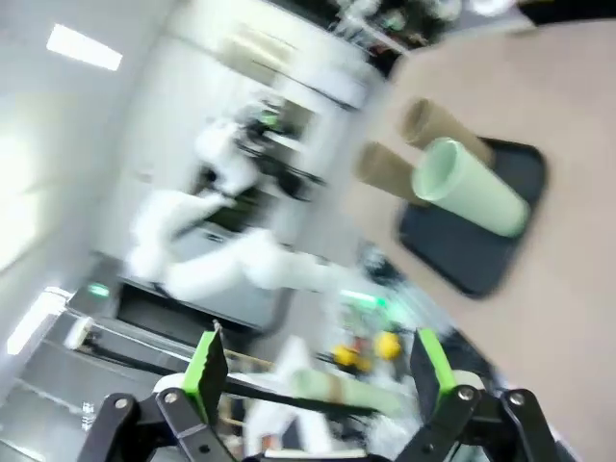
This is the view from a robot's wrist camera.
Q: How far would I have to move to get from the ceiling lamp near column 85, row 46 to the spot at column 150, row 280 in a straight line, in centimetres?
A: 249.7 cm
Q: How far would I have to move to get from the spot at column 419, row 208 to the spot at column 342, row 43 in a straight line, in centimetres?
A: 408.1 cm
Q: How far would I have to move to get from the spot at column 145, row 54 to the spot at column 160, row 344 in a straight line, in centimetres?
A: 330.8 cm
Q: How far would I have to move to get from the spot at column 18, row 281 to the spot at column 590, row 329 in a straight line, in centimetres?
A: 351.4 cm
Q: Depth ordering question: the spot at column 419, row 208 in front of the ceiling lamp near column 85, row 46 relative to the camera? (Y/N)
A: Y
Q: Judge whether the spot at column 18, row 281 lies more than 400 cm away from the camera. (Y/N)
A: N
